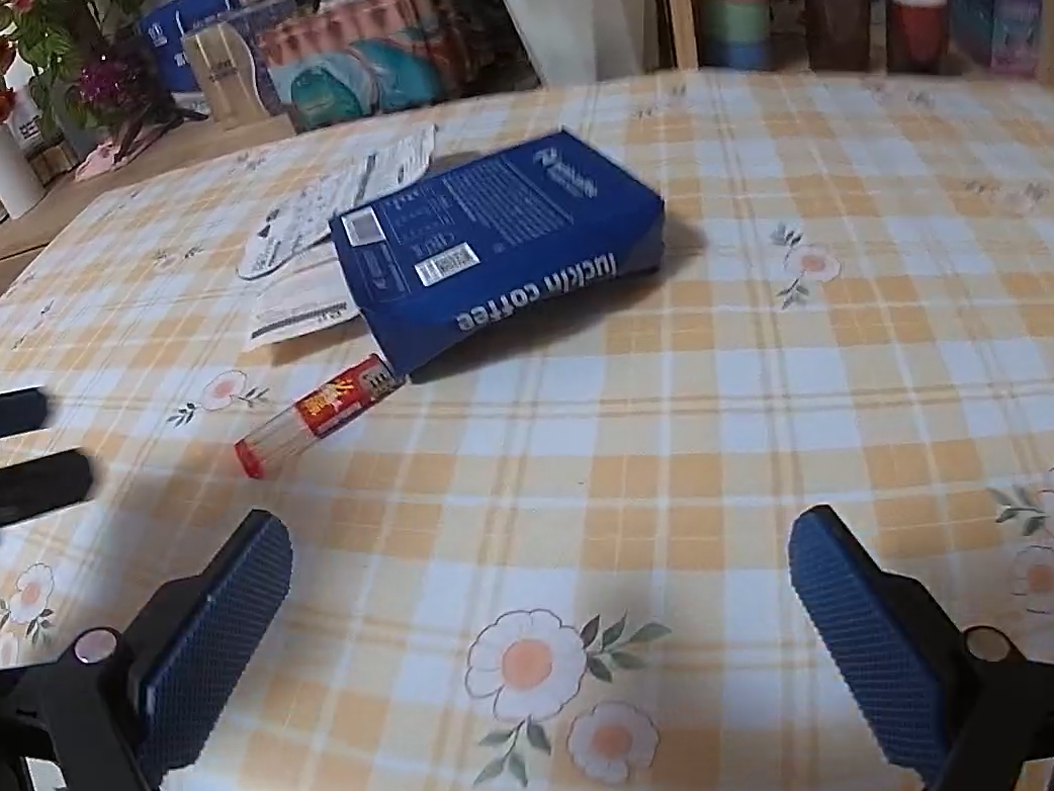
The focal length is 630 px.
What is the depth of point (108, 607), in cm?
21.7
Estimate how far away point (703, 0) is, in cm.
49.7
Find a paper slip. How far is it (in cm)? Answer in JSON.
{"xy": [296, 222], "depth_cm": 42.9}
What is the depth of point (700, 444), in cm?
23.2
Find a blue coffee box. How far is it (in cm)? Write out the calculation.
Pixel: (481, 240)
Opposite edges: (356, 302), (639, 180)
Apparent size = √((639 - 356)² + (302 - 180)²) = 308 px
Real size ≈ 14.7 cm
Depth = focal length · real size / apparent size = 630 · 14.7 / 308 = 30.1 cm
